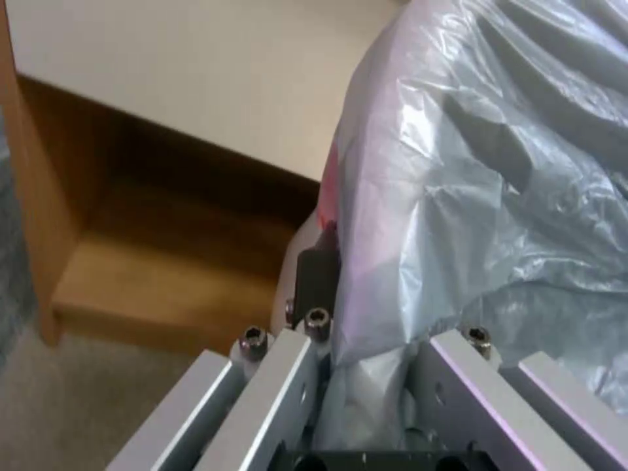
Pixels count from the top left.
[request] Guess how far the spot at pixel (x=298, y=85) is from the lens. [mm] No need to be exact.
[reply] 243 millimeters
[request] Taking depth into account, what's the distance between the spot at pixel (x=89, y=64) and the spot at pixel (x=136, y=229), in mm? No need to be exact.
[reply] 275 millimeters
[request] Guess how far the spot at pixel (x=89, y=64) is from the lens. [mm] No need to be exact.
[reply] 221 millimeters
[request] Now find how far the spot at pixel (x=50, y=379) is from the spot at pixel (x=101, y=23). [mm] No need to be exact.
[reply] 342 millimeters
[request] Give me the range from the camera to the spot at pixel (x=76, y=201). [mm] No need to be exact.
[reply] 382 millimeters
